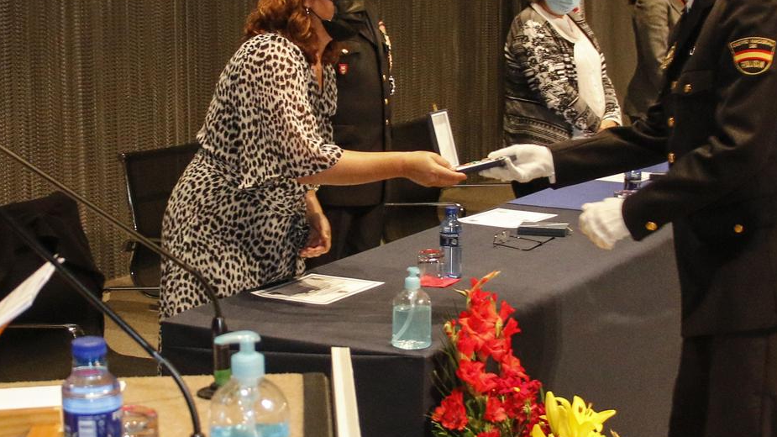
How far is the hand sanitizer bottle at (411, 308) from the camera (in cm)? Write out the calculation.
Edge pixels: (411, 266), (411, 350)
Physical size ≈ 16.1 cm
Size in pixels = 350 - 266 = 84 px
Focal length ≈ 1380 px
Distance from the camera = focal length × physical size / size in pixels = 1380 × 16.1 / 84 = 264.5 cm
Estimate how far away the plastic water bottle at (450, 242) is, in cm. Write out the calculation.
Edge pixels: (450, 205), (451, 279)
Physical size ≈ 17.0 cm
Size in pixels = √((451 - 450)² + (279 - 205)²) = 74 px
Distance from the camera = focal length × physical size / size in pixels = 1380 × 17.0 / 74 = 317.0 cm
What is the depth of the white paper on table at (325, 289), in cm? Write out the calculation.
Edge pixels: (252, 293), (382, 284)
Physical size ≈ 28.6 cm
Size in pixels = √((382 - 252)² + (293 - 284)²) = 130 px
Distance from the camera = focal length × physical size / size in pixels = 1380 × 28.6 / 130 = 303.6 cm
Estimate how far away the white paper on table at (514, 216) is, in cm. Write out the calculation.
Edge pixels: (460, 218), (557, 213)
Physical size ≈ 27.5 cm
Size in pixels = √((557 - 460)² + (218 - 213)²) = 97 px
Distance from the camera = focal length × physical size / size in pixels = 1380 × 27.5 / 97 = 391.2 cm
